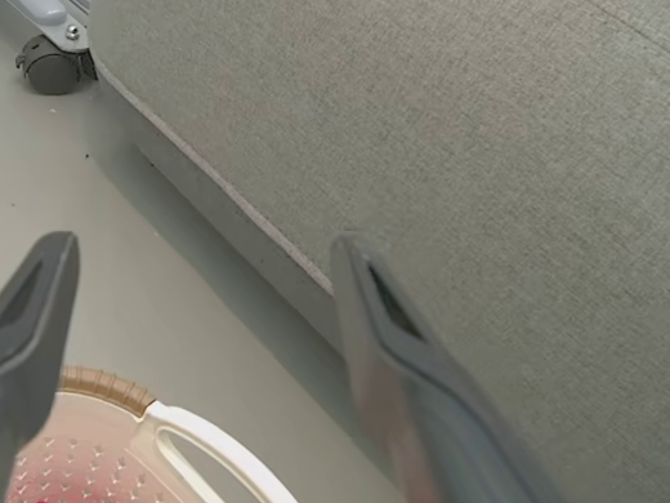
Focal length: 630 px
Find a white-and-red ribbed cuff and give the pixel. White-and-red ribbed cuff not found.
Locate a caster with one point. (53, 65)
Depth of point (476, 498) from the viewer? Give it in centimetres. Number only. 7.2
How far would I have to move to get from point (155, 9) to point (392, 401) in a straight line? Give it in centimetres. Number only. 40.0
